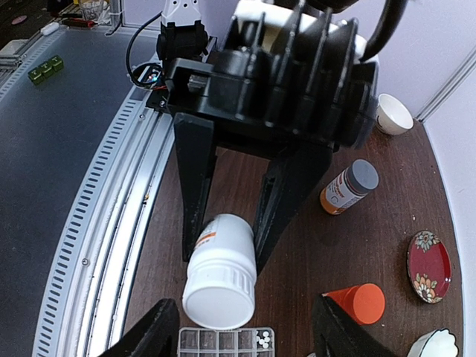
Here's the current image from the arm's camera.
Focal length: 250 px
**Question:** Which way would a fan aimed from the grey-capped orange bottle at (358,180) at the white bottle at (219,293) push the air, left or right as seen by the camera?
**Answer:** left

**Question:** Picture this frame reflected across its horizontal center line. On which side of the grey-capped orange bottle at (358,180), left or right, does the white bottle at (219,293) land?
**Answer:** left

